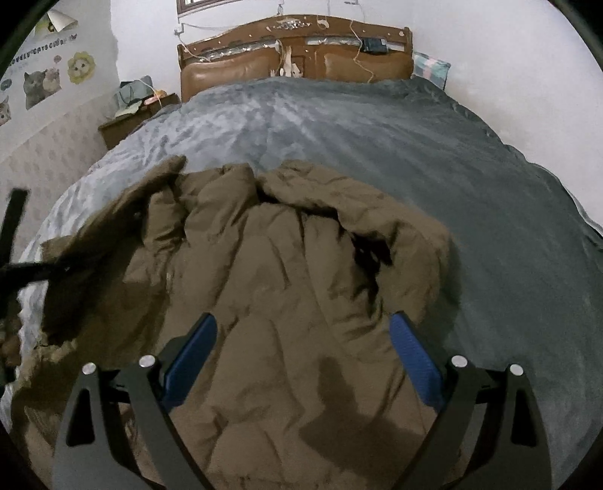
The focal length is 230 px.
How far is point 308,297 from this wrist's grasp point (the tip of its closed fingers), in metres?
0.084

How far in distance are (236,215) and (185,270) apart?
0.320 ft

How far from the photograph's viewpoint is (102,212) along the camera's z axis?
239 millimetres

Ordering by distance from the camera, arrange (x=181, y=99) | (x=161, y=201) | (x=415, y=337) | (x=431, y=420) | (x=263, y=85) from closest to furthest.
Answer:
(x=415, y=337)
(x=431, y=420)
(x=161, y=201)
(x=263, y=85)
(x=181, y=99)

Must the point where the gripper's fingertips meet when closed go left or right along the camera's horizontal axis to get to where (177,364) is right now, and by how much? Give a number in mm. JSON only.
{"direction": "left", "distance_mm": 46}

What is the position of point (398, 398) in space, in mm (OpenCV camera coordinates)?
(72, 110, 137)

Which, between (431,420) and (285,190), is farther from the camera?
(285,190)

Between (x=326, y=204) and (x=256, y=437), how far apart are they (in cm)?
22.5

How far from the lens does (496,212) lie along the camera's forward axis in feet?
1.114

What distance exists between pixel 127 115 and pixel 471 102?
2309 millimetres

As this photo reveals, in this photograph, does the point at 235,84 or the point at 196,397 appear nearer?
the point at 196,397

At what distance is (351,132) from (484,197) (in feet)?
1.330

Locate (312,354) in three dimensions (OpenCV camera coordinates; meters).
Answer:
(0.009, 0.085, 0.177)

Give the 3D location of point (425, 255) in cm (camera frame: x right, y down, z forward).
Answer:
(9.2, 0.4, 15.7)

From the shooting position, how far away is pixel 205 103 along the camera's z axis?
106.0 cm

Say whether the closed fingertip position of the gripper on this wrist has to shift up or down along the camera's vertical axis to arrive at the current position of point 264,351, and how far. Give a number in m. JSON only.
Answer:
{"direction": "down", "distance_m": 0.049}

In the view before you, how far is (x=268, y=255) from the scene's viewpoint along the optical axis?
24.9cm

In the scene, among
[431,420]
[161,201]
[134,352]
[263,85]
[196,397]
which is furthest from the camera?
[263,85]

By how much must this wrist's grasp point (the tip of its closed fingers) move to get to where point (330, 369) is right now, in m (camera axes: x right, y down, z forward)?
(0.022, 0.057, 0.036)

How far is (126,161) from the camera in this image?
0.608 m

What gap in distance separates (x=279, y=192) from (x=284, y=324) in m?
0.181

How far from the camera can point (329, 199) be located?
0.239m

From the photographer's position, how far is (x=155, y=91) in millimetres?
1330

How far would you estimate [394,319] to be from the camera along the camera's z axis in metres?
0.105

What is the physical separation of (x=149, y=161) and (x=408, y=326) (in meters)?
0.771

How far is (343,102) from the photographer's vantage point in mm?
877

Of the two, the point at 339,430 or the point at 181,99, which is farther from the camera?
the point at 181,99
